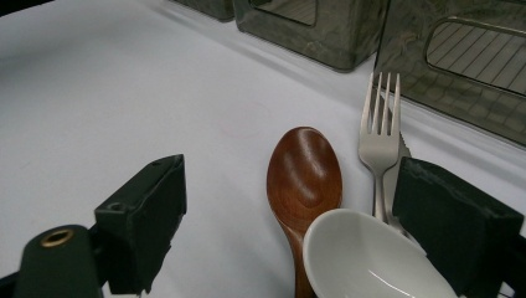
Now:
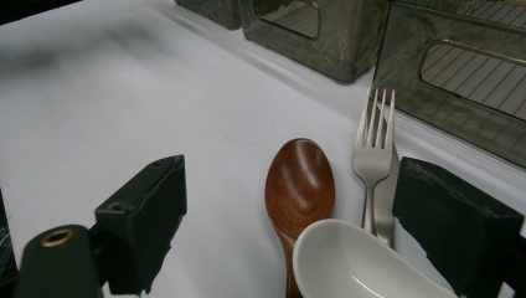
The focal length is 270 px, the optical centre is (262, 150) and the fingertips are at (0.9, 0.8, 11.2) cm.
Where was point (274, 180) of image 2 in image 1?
[276, 172]
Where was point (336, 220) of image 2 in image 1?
[347, 209]
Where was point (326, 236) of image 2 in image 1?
[338, 227]
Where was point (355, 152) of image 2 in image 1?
[360, 140]
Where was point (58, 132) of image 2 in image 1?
[42, 130]
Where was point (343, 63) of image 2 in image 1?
[342, 51]
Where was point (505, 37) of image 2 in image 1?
[518, 10]
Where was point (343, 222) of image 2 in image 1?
[353, 212]
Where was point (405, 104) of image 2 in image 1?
[408, 91]
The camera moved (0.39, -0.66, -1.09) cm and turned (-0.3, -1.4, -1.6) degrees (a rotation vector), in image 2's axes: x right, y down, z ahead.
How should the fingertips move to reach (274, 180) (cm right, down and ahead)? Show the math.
Same point in image 1: (276, 172)
Lens distortion: small
With the camera's turn undone = (276, 172) rotated by (0.3, 1.4, 1.6) degrees = (282, 171)
Parallax in y = 171 - 180 = -9 px, too small to triangulate
Depth by eye ≈ 16.2 cm
Right of the camera = (x - centre x) * depth / focal length = (274 - 262) * 16.2 / 270 = 0.7 cm
Down from the camera = (y - centre y) * depth / focal length = (180 - 150) * 16.2 / 270 = 1.8 cm
From the fingertips = (right, down, depth) - fingertips = (0.7, 1.8, 16.2) - (0.9, 0.8, 11.2) = (-0.2, 1.0, 5.0) cm
Between the fingers? no
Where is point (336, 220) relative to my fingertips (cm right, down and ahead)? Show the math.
Same point in image 1: (347, 209)
Lens distortion: small, but the point shifts too little to triangulate reliably
Depth by eye ≈ 12.4 cm
Right of the camera = (x - centre x) * depth / focal length = (336 - 262) * 12.4 / 270 = 3.4 cm
Down from the camera = (y - centre y) * depth / focal length = (220 - 150) * 12.4 / 270 = 3.2 cm
From the fingertips = (right, down, depth) - fingertips = (3.4, 3.2, 12.4) - (0.9, 0.8, 11.2) = (2.5, 2.4, 1.2) cm
Between the fingers? no
